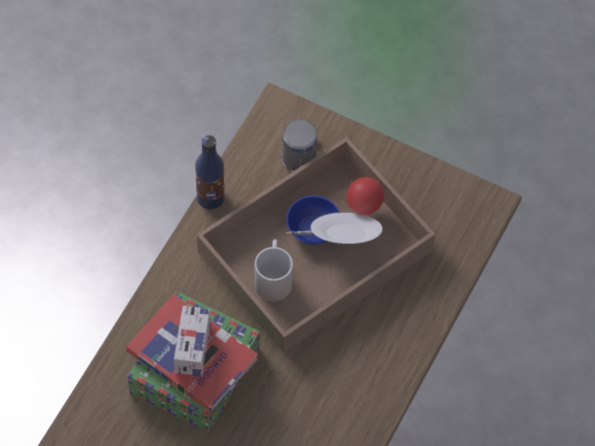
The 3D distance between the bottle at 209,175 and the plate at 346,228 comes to 31 centimeters.
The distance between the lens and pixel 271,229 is 450 centimeters.
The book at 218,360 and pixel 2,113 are 163 centimeters apart.
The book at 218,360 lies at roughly 423 centimeters from the camera.
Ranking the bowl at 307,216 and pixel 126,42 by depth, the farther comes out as pixel 126,42.
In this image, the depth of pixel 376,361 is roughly 436 centimeters.
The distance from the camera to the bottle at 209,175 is 440 centimeters.
